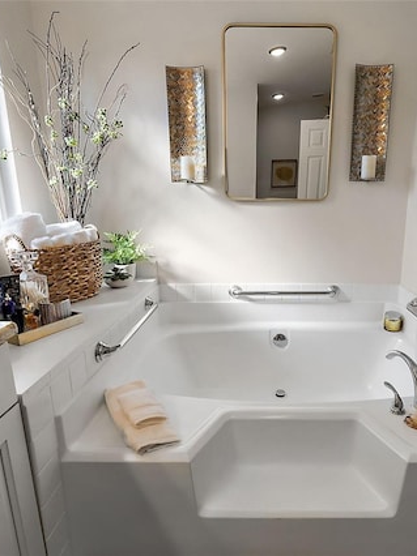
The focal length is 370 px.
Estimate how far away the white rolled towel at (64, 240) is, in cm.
156.8
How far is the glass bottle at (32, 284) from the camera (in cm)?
134.8
